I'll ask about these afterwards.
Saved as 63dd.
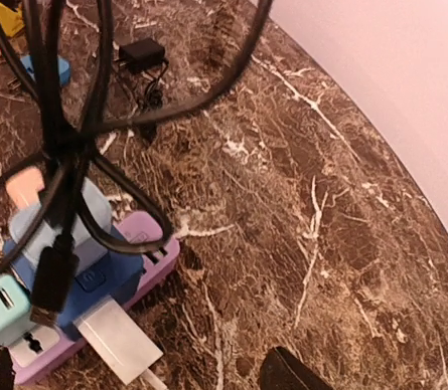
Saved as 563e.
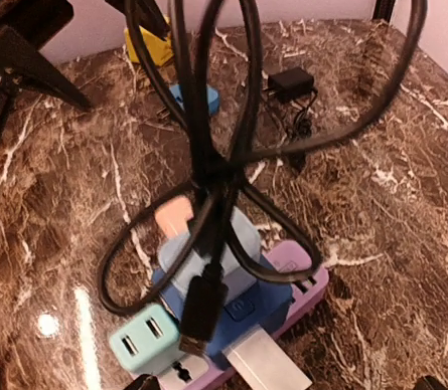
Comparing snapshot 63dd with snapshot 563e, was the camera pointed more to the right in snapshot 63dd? yes
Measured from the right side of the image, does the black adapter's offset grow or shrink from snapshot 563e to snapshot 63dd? grow
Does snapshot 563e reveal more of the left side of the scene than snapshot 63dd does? yes
